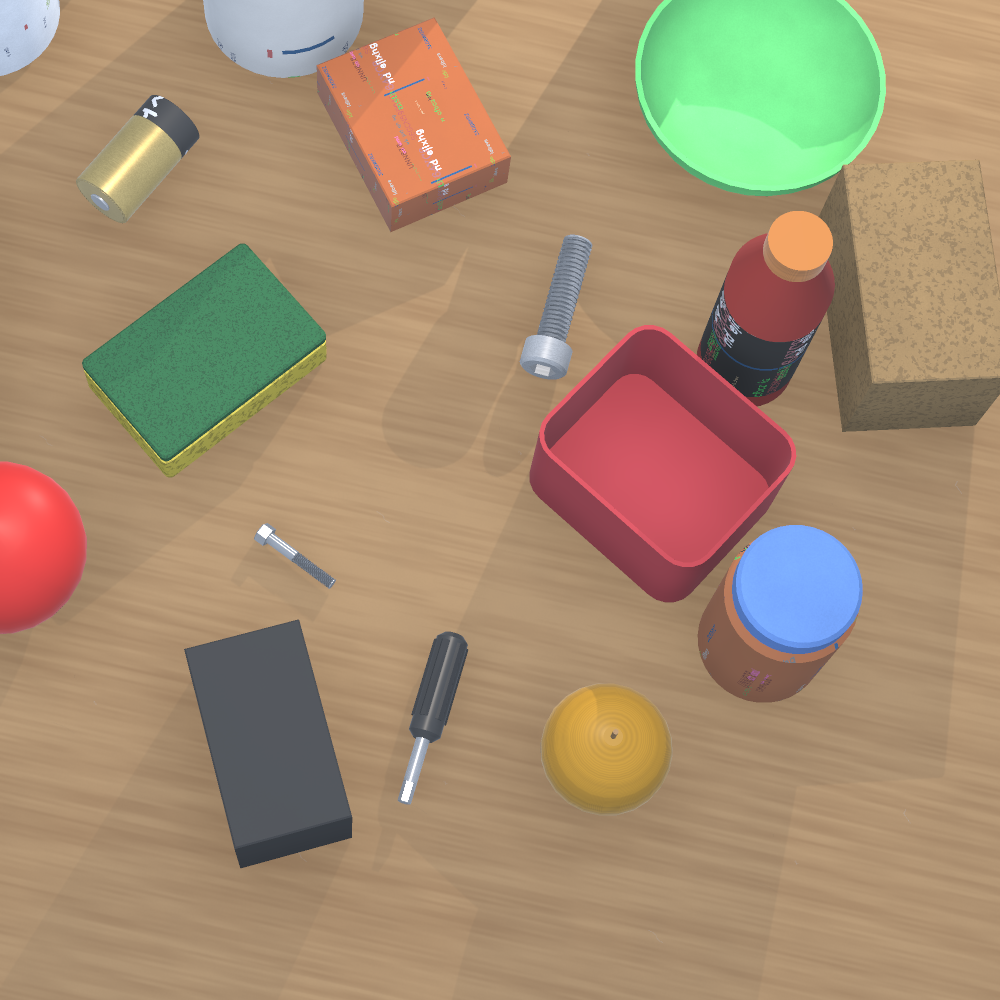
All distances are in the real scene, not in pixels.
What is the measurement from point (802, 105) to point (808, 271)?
0.22 m

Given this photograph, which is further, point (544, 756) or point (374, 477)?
point (374, 477)

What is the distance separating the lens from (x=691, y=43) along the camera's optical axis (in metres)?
1.19

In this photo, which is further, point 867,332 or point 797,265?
point 867,332

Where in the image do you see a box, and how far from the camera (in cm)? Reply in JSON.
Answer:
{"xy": [269, 743], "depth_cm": 100.8}

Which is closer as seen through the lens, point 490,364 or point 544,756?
point 544,756

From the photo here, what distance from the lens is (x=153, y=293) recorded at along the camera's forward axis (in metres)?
1.14

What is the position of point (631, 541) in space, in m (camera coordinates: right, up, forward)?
(0.063, -0.020, 1.061)

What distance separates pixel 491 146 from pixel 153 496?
0.25 m

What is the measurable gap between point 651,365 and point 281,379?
0.616 feet

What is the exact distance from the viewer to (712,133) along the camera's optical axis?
46.53 inches

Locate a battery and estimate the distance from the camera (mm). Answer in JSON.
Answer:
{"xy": [138, 158], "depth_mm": 1125}

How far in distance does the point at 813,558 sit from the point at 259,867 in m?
0.30

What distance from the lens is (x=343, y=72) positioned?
1.15 m

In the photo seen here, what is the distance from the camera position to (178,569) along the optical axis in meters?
1.09

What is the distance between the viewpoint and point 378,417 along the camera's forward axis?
112.3 cm

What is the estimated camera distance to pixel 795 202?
1.18 metres

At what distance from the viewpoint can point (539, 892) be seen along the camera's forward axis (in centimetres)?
105.3

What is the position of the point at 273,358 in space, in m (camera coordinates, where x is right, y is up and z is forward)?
(-0.113, 0.070, 1.095)
